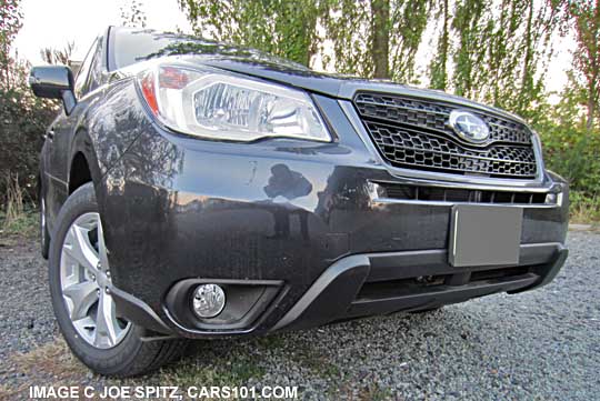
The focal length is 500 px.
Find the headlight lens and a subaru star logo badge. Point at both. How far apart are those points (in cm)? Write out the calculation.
Headlight lens: pixel (229, 106), depth ≈ 145.6 cm
Subaru star logo badge: pixel (469, 127), depth ≈ 171.4 cm
Difference in the image plane ≈ 78.3 cm
Depth difference = 171.4 - 145.6 = 25.8 cm
Distance = √(difference in the image plane² + depth difference²) = √(78.3² + 25.8²) = 82.4 cm
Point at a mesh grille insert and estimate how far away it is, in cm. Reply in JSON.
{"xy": [440, 143], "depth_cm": 164.6}
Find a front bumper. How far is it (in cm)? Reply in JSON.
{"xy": [293, 231], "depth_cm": 134.9}
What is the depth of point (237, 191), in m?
1.34
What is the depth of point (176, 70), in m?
1.50
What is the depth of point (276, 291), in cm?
138.5
